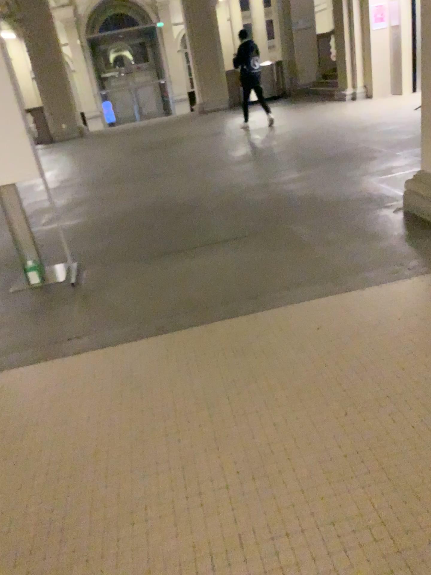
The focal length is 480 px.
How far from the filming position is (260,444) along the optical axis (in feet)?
5.49

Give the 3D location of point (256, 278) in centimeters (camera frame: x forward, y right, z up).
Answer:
(294, 25, 2)

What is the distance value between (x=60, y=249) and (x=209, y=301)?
1965mm

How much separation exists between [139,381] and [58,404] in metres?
0.36

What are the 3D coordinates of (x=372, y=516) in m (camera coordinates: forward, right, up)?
(1.35, 0.44, -0.66)

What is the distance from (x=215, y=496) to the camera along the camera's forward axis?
1506 mm

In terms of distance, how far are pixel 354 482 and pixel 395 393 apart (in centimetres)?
45

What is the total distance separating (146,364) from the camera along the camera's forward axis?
7.47 ft

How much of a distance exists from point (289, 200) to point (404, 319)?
233 cm

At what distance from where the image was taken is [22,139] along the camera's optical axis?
10.5ft

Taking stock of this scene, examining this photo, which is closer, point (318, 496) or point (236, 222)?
point (318, 496)

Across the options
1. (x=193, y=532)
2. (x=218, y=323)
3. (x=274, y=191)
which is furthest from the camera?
(x=274, y=191)

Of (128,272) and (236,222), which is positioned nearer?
(128,272)

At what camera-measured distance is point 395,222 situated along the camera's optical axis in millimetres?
3459

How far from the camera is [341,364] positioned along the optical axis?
2.01 metres

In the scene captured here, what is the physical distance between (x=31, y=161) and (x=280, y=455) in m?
2.62

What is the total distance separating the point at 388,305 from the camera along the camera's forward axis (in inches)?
93.2

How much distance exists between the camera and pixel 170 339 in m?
2.46

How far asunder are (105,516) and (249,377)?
79 cm

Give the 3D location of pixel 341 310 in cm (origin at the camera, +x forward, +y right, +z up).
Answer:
(242, 64, -14)

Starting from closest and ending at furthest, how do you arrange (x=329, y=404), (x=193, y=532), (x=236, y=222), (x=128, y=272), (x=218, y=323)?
(x=193, y=532) → (x=329, y=404) → (x=218, y=323) → (x=128, y=272) → (x=236, y=222)

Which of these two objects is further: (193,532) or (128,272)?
(128,272)

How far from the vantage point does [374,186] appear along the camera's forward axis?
14.2ft
